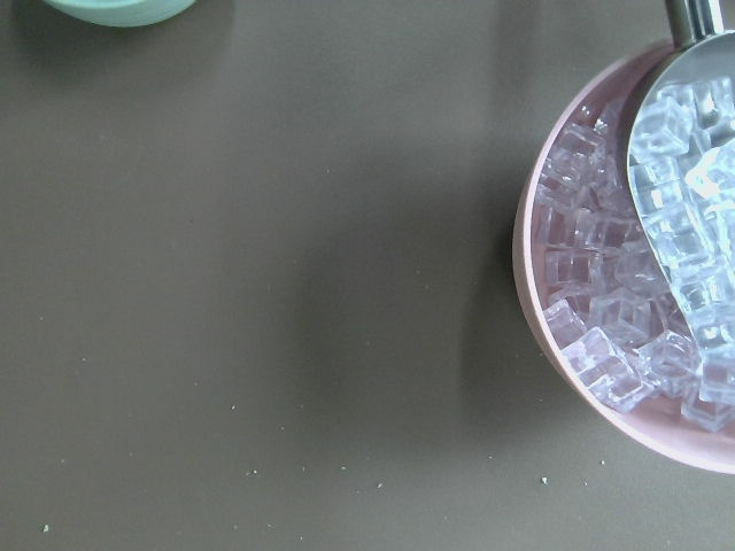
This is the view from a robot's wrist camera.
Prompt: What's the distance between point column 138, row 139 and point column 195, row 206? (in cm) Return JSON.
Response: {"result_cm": 5.4}

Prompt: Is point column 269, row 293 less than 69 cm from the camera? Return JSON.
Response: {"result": true}

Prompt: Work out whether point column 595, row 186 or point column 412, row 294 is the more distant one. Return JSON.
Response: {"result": "point column 412, row 294"}

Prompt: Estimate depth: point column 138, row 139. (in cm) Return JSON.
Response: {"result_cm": 32.4}

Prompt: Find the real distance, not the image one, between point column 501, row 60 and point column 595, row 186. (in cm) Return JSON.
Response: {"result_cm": 11.4}

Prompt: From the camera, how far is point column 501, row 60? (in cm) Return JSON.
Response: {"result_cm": 33.9}

